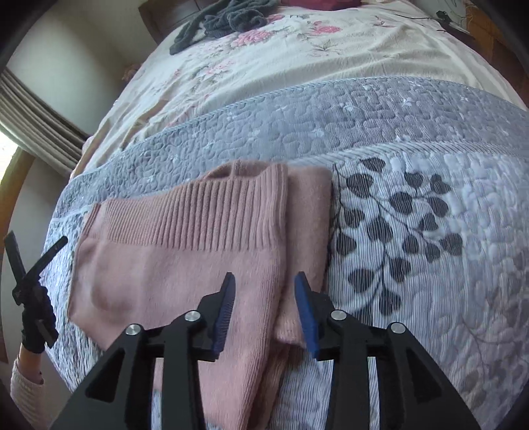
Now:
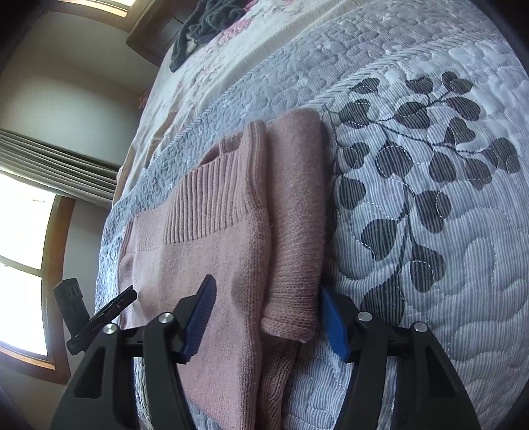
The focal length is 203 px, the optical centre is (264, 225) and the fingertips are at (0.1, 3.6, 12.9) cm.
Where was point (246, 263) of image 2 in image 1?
[266, 286]
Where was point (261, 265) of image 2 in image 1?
[278, 289]
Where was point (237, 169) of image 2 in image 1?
[254, 199]
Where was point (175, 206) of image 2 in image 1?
[172, 211]
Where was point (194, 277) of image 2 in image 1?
[193, 287]
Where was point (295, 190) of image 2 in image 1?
[311, 238]
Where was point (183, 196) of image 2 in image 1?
[184, 204]
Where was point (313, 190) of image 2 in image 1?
[322, 240]
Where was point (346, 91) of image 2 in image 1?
[356, 161]
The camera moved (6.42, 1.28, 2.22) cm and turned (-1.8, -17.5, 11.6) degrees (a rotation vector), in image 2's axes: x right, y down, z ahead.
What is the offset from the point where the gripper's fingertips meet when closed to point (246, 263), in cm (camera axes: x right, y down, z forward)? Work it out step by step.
Match in image 1: (266, 286)
Lens distortion: small
With the camera's turn undone = (266, 286) rotated by (1.8, 17.5, -11.6) degrees = (342, 274)
Disparity in x = 342 - 246 = 96 px
Pixels from centre = 342 - 264 = 78 px
Depth = (focal length * move right - pixels from centre * move ahead) / disparity = (203 * 6.42 - 78 * 2.22) / 96 = (1303.26 - 173.16) / 96 = 1130.1 / 96 = 11.8 cm
Right of the camera = (x - centre x) * depth / focal length = (246 - 264) * 11.8 / 203 = -1.0 cm
Down from the camera = (y - centre y) * depth / focal length = (263 - 225) * 11.8 / 203 = 2.2 cm
From the fingertips = (right, down, depth) - fingertips = (-1.0, 2.2, 11.8) - (0.1, 3.6, 12.9) = (-1.1, -1.4, -1.1) cm
Between the fingers? maybe
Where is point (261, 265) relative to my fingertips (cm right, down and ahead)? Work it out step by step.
Match in image 1: (278, 289)
Lens distortion: small
With the camera's turn undone = (278, 289) rotated by (1.8, 17.5, -11.6) degrees = (356, 276)
Disparity in x = 356 - 261 = 95 px
Pixels from centre = 356 - 264 = 92 px
Depth = (focal length * move right - pixels from centre * move ahead) / disparity = (203 * 6.42 - 92 * 2.22) / 95 = (1303.26 - 204.24) / 95 = 1099.02 / 95 = 11.6 cm
Right of the camera = (x - centre x) * depth / focal length = (261 - 264) * 11.6 / 203 = -0.2 cm
Down from the camera = (y - centre y) * depth / focal length = (265 - 225) * 11.6 / 203 = 2.3 cm
From the fingertips = (right, down, depth) - fingertips = (-0.2, 2.3, 11.6) - (0.1, 3.6, 12.9) = (-0.3, -1.3, -1.3) cm
Between the fingers? maybe
